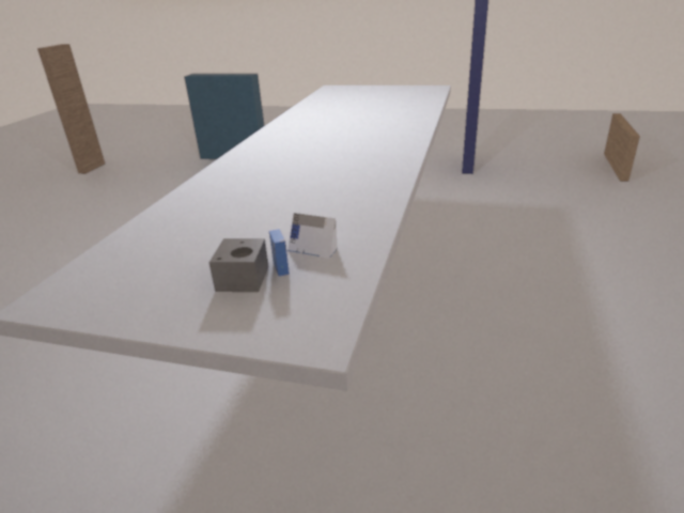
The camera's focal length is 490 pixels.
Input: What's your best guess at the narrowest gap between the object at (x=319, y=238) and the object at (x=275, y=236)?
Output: 3.1 cm
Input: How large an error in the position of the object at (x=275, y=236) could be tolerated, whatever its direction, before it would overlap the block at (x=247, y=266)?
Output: 0.8 cm
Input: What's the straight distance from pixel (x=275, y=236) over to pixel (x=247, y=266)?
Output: 7.0 cm
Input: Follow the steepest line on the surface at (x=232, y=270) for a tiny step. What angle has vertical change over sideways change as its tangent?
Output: 90°
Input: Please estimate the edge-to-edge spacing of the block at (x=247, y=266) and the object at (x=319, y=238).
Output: 5.3 cm
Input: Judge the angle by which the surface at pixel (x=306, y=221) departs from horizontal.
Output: 59°
